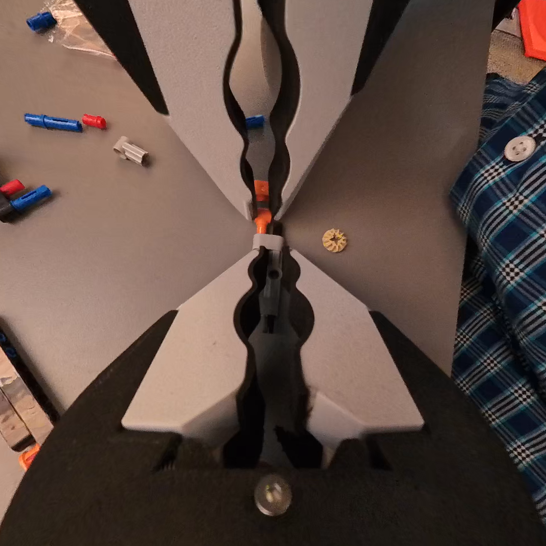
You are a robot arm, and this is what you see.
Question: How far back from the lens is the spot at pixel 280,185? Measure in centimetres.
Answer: 12.5 centimeters

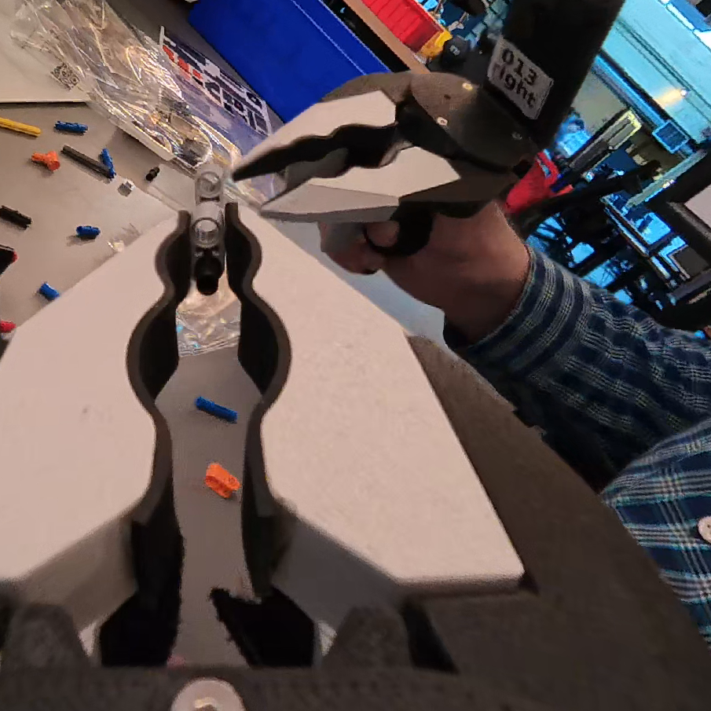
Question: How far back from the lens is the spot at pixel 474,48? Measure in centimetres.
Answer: 189.7 centimeters

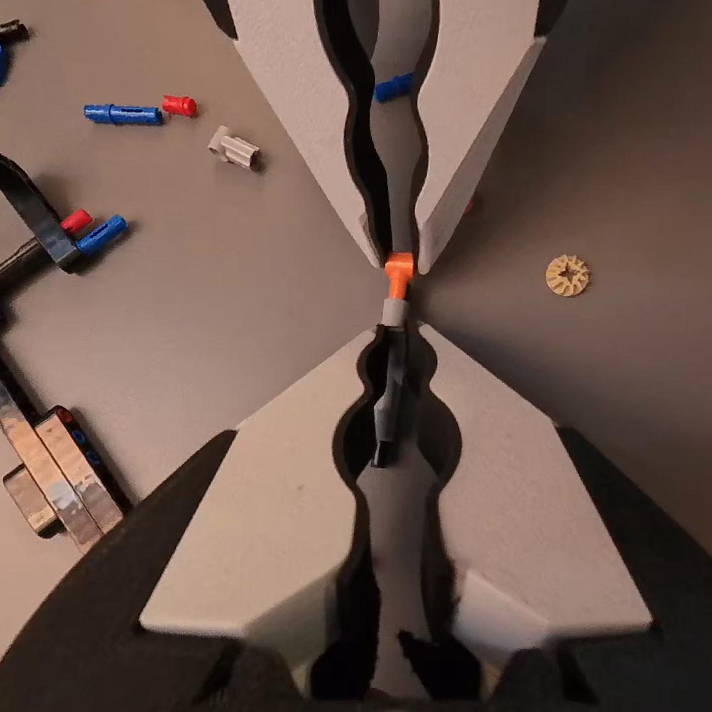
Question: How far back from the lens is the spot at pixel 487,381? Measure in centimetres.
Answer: 10.5 centimeters

